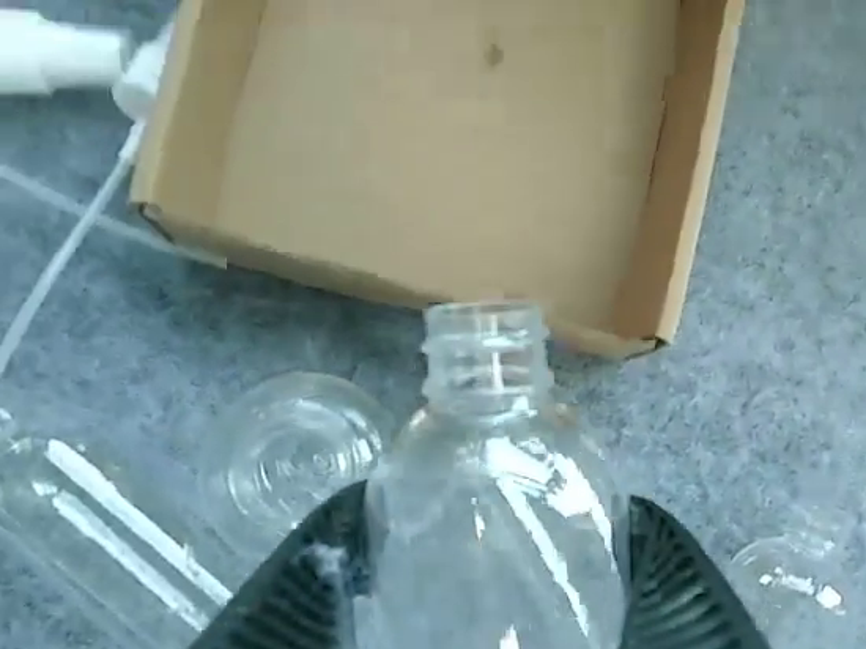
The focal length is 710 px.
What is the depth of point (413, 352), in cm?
23.5
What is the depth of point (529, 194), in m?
0.24
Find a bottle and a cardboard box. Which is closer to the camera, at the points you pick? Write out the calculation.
Bottle: at (498, 512), depth ≈ 10.7 cm
Cardboard box: at (418, 153), depth ≈ 24.0 cm
Depths: 10.7 < 24.0
Answer: bottle
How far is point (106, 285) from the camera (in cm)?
22.3
